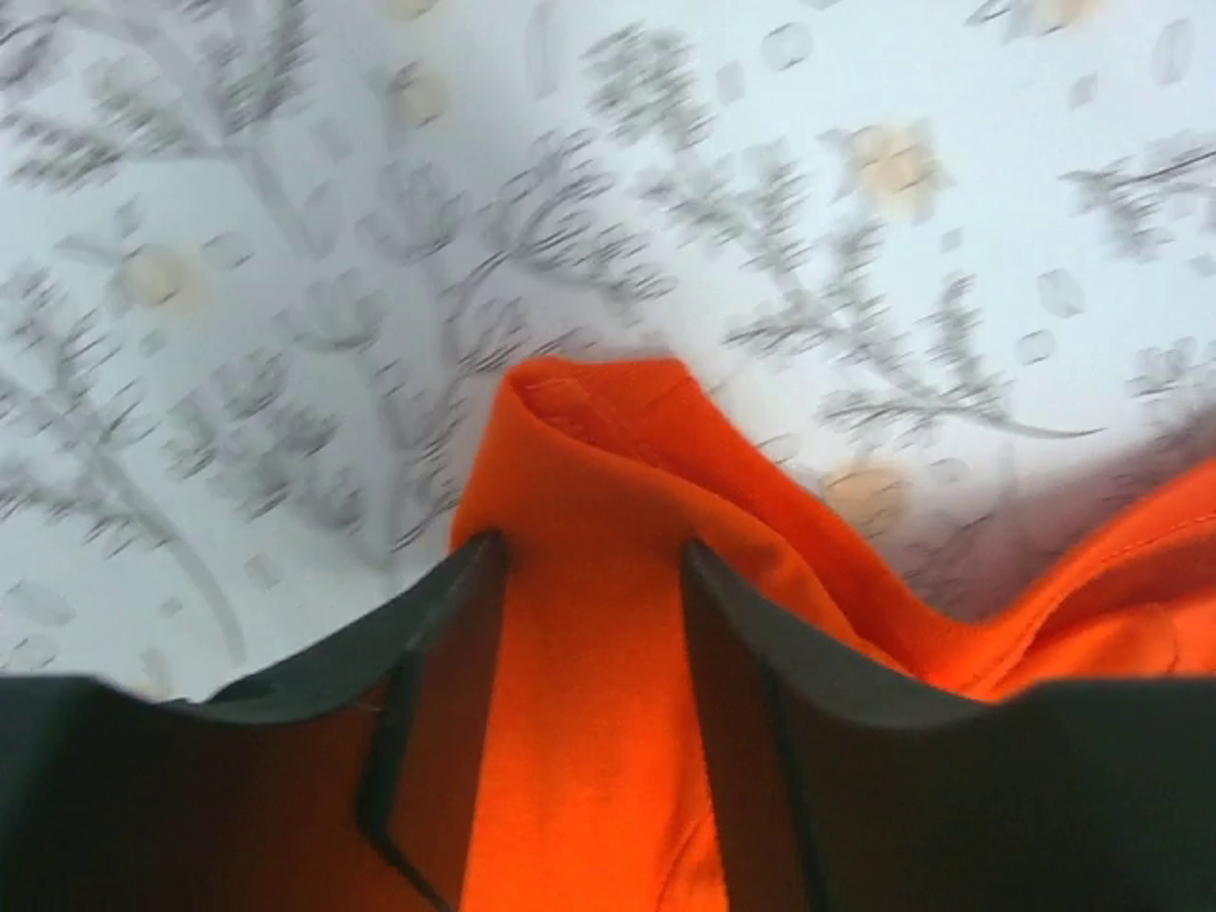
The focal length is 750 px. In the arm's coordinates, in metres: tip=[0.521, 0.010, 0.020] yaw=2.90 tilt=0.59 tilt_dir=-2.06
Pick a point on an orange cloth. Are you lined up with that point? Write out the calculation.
Orange cloth: pixel (610, 464)
Where the gripper would land: (586, 553)
Error right in the picture ≈ 0.004 m
Error up in the picture ≈ 0.021 m
Picture right, in the arm's axes = (cos(yaw), sin(yaw)) = (cos(2.90), sin(2.90)) = (-0.971, 0.239)
Picture up, in the arm's axes = (-sin(yaw), cos(yaw)) = (-0.239, -0.971)
Move = error right · picture right + error up · picture up = 0.004 · (-0.971, 0.239) + 0.021 · (-0.239, -0.971) = (-0.009, -0.019) m
New position = tip + move = (0.521, 0.010) + (-0.009, -0.019) = (0.512, -0.009) m
Distance to move = √((-0.009)² + (-0.019)²) = 0.021 m
Lined up (within 0.02 m)? 0.021 ≥ 0.02, so no
